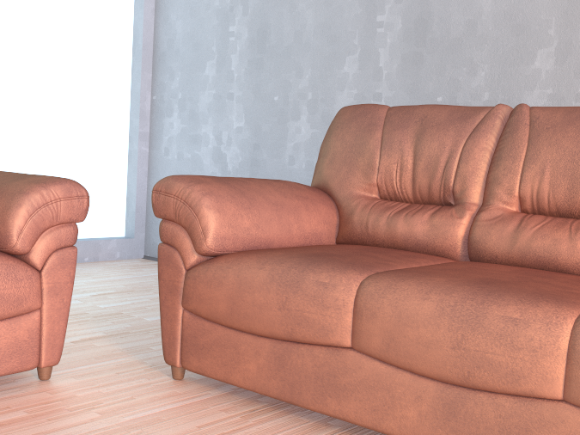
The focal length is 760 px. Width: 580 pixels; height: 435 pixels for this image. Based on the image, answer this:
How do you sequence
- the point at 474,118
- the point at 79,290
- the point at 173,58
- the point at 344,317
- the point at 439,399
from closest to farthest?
the point at 439,399, the point at 344,317, the point at 474,118, the point at 79,290, the point at 173,58

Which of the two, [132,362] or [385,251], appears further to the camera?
[132,362]

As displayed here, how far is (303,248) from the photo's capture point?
2420 millimetres

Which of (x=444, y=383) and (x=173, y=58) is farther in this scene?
(x=173, y=58)

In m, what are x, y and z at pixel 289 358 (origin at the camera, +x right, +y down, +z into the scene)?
(0.00, 0.39, 2.10)

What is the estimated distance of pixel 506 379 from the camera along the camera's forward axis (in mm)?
1681

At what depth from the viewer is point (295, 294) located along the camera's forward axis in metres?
2.06

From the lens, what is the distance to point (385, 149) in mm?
2724

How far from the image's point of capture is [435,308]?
1799mm

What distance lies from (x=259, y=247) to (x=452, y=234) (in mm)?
622

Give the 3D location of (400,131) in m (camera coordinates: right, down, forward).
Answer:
(0.40, -0.31, 2.73)

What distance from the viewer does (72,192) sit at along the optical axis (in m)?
2.32

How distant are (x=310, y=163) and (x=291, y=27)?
772mm

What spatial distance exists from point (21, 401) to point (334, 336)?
35.9 inches

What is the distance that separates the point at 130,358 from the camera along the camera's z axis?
2666mm

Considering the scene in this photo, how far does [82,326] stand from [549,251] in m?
1.86

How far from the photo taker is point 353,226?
2676 millimetres

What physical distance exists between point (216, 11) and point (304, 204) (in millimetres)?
2392

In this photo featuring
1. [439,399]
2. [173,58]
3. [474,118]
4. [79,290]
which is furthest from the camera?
[173,58]

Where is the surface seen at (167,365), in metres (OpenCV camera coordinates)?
(-0.42, 0.51, 2.60)

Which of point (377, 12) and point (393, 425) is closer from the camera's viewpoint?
point (393, 425)

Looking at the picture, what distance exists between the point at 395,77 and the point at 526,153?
5.19 feet

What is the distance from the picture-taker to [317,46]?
13.8 feet
